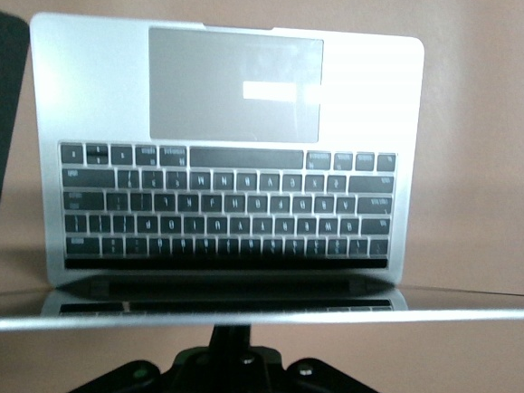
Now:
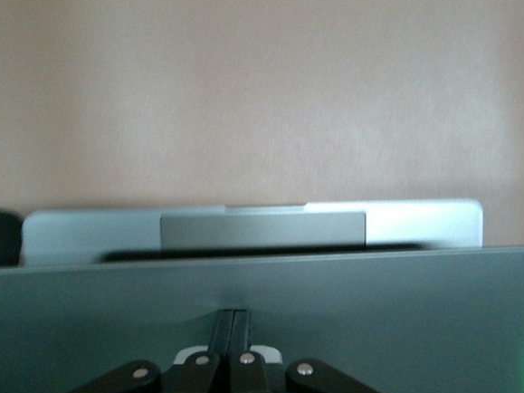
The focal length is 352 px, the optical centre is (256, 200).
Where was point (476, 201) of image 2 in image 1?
[419, 39]
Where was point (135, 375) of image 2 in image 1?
on the gripper
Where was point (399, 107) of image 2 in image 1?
out of view
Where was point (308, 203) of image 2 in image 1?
[274, 28]
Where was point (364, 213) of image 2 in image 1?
[322, 40]
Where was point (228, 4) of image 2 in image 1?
out of view
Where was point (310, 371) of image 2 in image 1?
on the gripper
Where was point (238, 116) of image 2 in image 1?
out of view
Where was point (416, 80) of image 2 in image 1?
out of view
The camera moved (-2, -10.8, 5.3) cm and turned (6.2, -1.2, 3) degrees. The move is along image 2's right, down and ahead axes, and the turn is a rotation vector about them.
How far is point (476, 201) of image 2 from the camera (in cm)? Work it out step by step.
Same point in image 1: (419, 39)
Lens distortion: small
With the camera's turn undone = (419, 39) rotated by (-6.2, 1.2, -3) degrees = (413, 74)
Shift in y = 74 - 201 = -127 px
Pixels from centre = 74 - 200 = -126 px
Depth = (focal length × move down - pixels from centre × move ahead) / shift = (352 × (-10.8) - (-126) × 5.3) / (-127) = (-3801.6 - (-667.8)) / (-127) = -3133.8 / (-127) = 24.7 cm
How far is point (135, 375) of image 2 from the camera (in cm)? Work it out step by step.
Same point in image 1: it moves with the camera, so can't triangulate
Depth ≈ 10.7 cm
